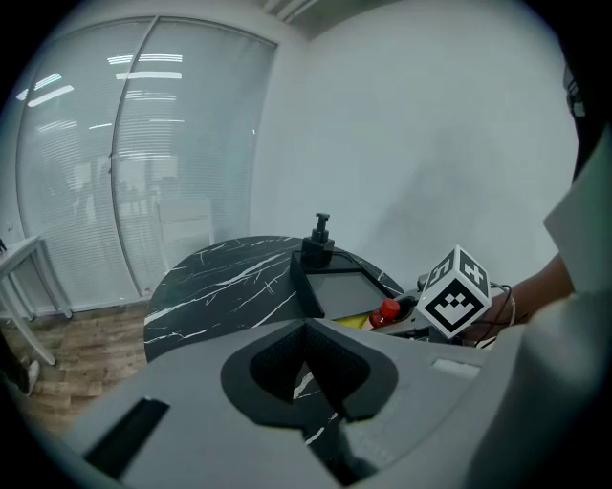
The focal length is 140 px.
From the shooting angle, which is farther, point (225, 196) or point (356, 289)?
point (225, 196)

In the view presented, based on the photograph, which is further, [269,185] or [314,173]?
[269,185]

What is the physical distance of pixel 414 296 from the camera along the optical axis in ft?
0.746

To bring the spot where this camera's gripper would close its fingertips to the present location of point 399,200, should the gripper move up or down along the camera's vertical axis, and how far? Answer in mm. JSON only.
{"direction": "up", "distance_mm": 267}

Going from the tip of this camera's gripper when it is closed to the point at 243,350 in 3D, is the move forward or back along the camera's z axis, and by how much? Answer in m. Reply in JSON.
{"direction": "back", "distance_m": 0.054}

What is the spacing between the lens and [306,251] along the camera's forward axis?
0.402 metres

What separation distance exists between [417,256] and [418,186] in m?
0.315

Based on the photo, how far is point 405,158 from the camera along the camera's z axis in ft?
1.732

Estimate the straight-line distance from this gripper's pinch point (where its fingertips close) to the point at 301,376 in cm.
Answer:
19.5

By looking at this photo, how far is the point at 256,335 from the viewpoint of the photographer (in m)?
0.072

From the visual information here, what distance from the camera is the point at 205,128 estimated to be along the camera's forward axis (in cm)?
74.3

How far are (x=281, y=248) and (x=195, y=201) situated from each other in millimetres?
776

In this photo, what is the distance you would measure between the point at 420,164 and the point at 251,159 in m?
1.183

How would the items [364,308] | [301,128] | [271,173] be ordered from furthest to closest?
[271,173] > [301,128] > [364,308]

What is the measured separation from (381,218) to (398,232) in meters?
0.111

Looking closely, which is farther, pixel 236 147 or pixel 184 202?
pixel 236 147

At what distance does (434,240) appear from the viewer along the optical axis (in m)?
0.500

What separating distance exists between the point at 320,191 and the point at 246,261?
0.663 meters

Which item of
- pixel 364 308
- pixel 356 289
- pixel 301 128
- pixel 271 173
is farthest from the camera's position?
pixel 271 173

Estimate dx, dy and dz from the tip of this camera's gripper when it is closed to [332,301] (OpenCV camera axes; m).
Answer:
(0.050, 0.070, 0.194)

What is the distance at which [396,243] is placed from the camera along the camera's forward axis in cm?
63.2

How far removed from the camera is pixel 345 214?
81.5 cm

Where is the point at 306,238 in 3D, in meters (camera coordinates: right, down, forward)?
(0.001, -0.020, 0.404)

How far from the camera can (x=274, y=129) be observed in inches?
41.61

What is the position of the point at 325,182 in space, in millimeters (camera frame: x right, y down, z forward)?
(126, -404, 880)

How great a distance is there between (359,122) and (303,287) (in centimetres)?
90.6

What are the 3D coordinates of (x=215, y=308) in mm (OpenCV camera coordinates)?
(-213, 150, 292)
